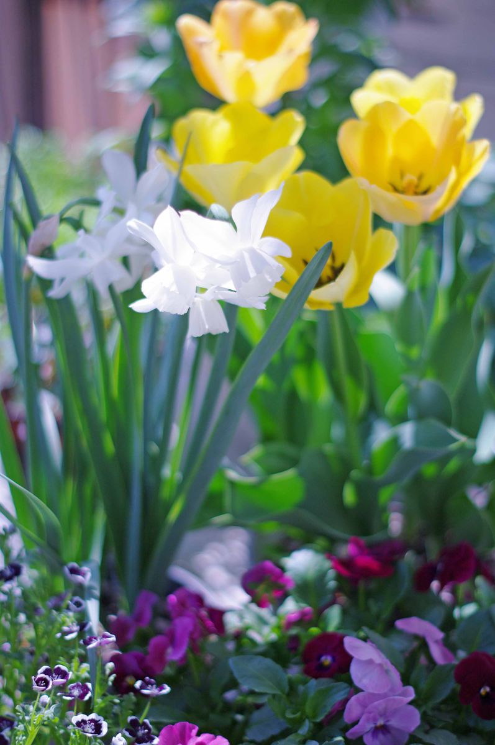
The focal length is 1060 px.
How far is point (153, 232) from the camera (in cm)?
48.3
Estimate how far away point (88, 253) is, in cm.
56.2
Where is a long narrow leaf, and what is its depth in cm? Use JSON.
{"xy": [233, 416], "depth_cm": 57.7}
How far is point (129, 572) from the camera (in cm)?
64.7
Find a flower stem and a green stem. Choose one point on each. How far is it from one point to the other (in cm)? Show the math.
Flower stem: at (345, 386), depth ≈ 66.4 cm
Green stem: at (136, 465), depth ≈ 61.6 cm
Difference across the image ≈ 13.4 cm
Depth difference = 66.4 − 61.6 = 4.8 cm
Total distance = √(difference across the image² + depth difference²) = √(13.4² + 4.8²) = 14.2 cm
